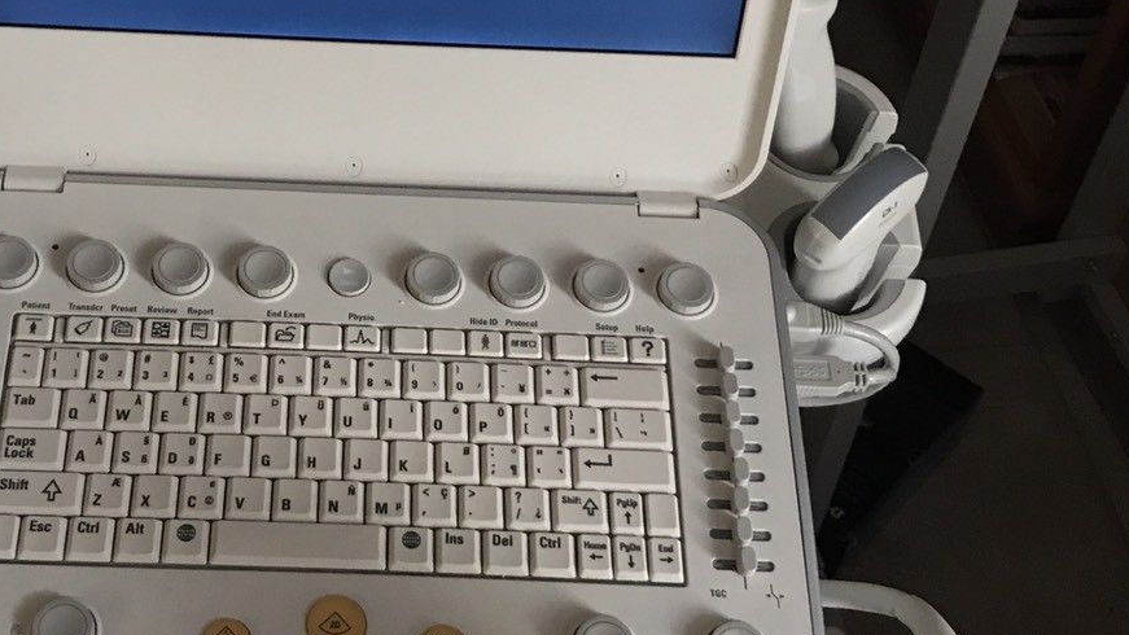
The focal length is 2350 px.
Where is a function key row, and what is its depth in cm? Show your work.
Location: (348, 340)
Endpoints: (12, 327), (665, 351)
Span in the image = sqrt((665 - 12)^2 + (351 - 327)^2) = 653 px
Actual span ≈ 27.3 cm
Depth = focal length * actual span / span in the image = 2350 * 27.3 / 653 = 98.2 cm
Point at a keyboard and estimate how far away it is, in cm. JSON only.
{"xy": [333, 447], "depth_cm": 95.0}
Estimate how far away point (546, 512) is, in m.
0.94
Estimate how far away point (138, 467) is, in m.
0.94
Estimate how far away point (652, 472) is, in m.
0.94
